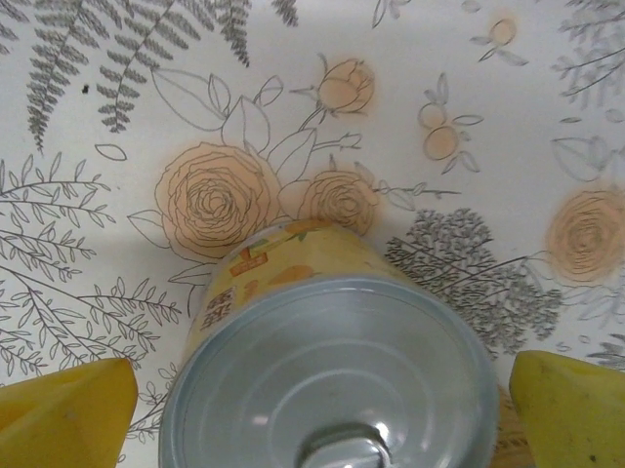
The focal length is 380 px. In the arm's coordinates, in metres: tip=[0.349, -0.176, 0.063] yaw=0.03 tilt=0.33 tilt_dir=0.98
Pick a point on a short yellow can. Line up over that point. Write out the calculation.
Short yellow can: at (321, 360)
Spot straight below the gripper: (323, 373)
Error right in the picture ≈ -0.003 m
Error up in the picture ≈ 0.012 m
Picture right, in the arm's axes = (cos(yaw), sin(yaw)) = (cos(0.03), sin(0.03)) = (1.000, 0.030)
Picture up, in the arm's axes = (-sin(yaw), cos(yaw)) = (-0.030, 1.000)
Move = error right × picture right + error up × picture up = -0.003 × (1.000, 0.030) + 0.012 × (-0.030, 1.000) = (-0.003, 0.012) m
Goal = tip + move = (0.349, -0.176) + (-0.003, 0.012) = (0.346, -0.164) m
Distance to move = √((-0.003)² + 0.012²) = 0.012 m
Lined up already (within 0.02 m)? 0.012 < 0.02, so yes
